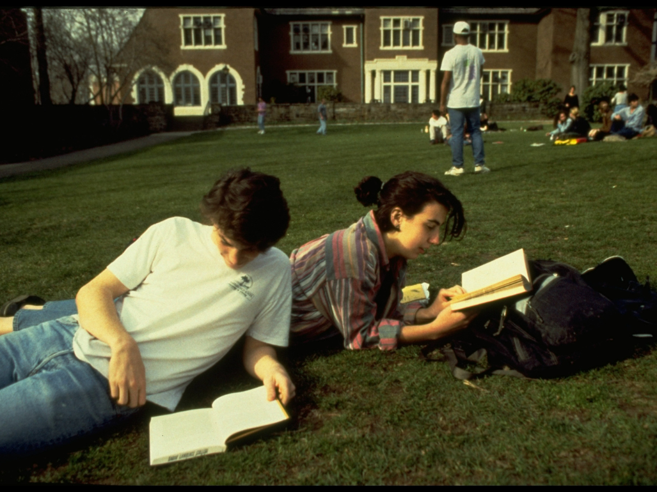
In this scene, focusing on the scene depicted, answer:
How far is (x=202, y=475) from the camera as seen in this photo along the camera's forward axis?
1.99 m

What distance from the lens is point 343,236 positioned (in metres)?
2.77

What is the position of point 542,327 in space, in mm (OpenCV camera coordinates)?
(937, 357, 2578)

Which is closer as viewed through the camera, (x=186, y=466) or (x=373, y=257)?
(x=186, y=466)

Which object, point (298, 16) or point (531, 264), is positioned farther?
point (298, 16)

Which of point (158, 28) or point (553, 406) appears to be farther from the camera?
point (158, 28)

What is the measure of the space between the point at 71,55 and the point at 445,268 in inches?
1055

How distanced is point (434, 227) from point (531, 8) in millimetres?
41513

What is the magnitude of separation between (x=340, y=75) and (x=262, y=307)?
129 ft

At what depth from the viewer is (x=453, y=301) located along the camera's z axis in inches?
107

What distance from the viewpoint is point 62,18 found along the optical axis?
991 inches

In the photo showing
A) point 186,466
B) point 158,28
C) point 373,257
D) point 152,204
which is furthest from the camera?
point 158,28

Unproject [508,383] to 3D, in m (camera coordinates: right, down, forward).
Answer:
(0.78, 0.60, 2.55)

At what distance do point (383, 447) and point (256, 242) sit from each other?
872mm

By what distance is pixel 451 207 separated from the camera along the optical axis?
275 cm

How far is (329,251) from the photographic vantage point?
9.00 ft

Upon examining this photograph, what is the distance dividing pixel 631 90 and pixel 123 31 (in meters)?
30.3

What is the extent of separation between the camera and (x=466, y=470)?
195 centimetres

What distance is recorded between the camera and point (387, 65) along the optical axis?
3906cm

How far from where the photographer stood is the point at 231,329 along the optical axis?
241cm

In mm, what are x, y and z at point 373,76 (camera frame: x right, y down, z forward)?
(3000, -11334, 39425)

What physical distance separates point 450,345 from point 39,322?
1.97 m

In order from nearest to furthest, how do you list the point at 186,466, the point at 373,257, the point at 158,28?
the point at 186,466 < the point at 373,257 < the point at 158,28
